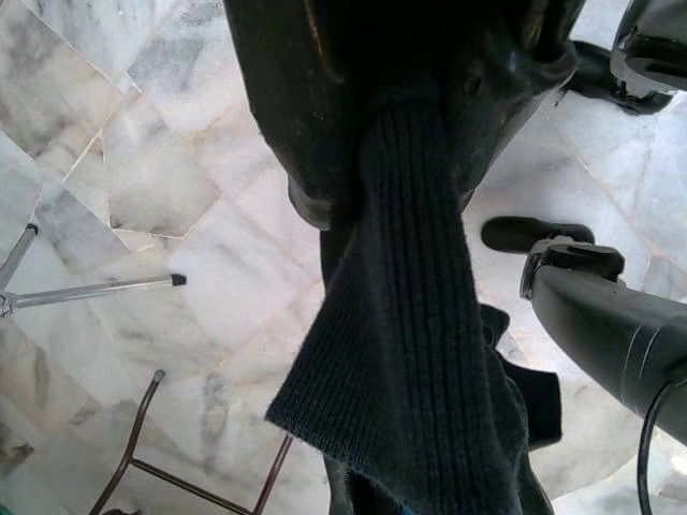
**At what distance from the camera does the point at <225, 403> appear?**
40.6 in

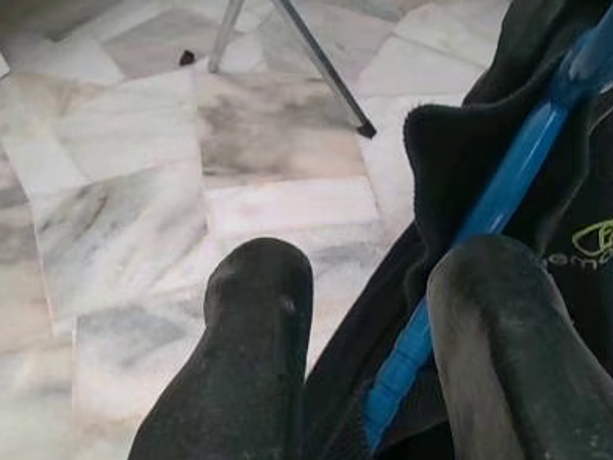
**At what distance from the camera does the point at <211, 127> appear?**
45.2 in

